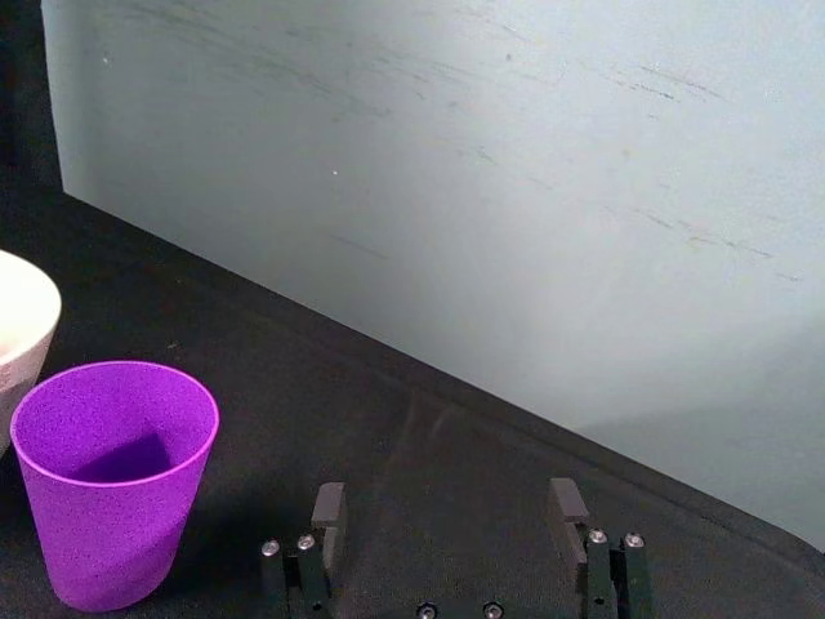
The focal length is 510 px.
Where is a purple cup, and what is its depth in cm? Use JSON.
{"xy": [112, 437], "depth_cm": 21.3}
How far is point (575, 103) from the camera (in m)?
0.59
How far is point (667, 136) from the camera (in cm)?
57.6
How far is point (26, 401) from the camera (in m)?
0.17
